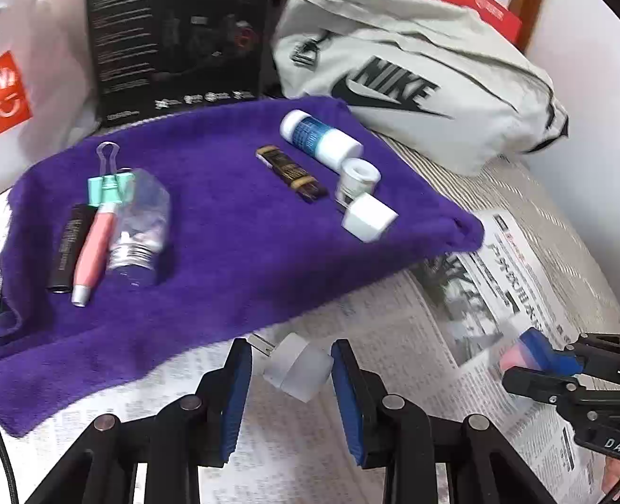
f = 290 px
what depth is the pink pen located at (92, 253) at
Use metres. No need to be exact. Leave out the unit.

0.16

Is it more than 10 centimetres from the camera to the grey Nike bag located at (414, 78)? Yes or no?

Yes.

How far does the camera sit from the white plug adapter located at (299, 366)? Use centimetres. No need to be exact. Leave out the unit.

10

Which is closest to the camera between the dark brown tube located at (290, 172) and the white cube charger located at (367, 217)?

white cube charger

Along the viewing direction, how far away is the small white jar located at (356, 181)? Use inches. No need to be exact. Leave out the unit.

9

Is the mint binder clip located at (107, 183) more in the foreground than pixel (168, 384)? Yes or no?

No.

